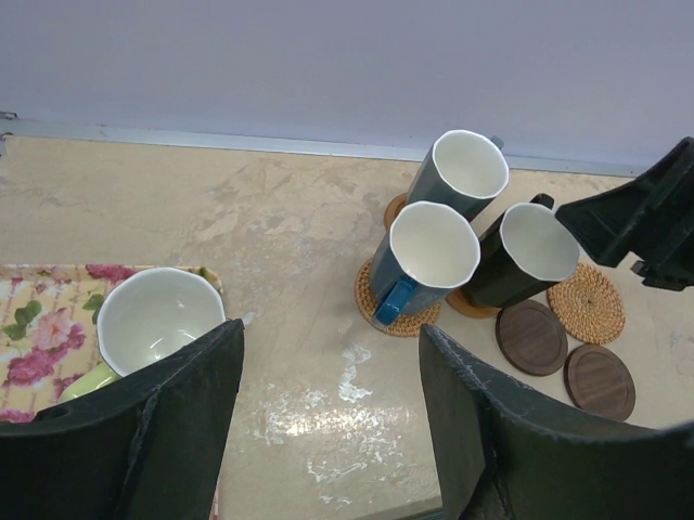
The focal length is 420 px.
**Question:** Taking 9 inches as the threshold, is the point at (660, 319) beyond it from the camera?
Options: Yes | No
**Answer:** Yes

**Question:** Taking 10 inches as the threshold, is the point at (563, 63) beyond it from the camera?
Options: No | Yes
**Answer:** Yes

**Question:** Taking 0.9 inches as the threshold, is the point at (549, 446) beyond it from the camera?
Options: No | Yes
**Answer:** Yes

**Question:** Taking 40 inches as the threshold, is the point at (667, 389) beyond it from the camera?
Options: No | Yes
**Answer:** No

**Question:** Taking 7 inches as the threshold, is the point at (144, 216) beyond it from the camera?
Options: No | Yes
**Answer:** Yes

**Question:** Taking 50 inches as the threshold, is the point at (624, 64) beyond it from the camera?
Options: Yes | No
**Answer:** No

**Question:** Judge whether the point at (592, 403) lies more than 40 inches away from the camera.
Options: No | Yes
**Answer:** No

